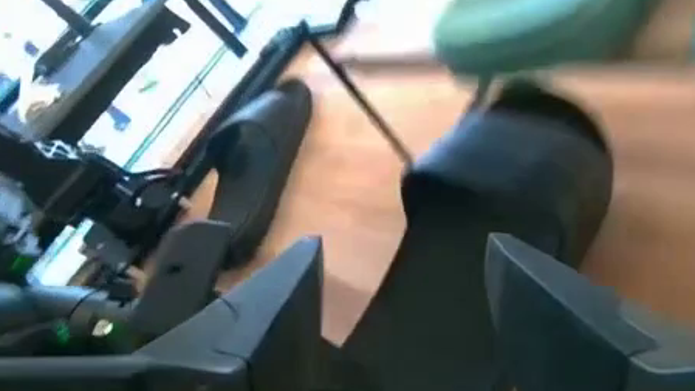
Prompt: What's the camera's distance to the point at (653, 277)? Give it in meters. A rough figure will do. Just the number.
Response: 0.27

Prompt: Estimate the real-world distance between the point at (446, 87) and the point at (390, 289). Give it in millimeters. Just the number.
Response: 251

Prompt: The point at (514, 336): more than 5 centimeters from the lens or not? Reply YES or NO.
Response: YES.

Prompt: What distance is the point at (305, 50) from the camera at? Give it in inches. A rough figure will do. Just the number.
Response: 29

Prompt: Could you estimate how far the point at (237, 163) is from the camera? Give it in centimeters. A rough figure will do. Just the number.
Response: 58

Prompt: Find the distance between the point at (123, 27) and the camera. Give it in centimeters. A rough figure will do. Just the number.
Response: 101

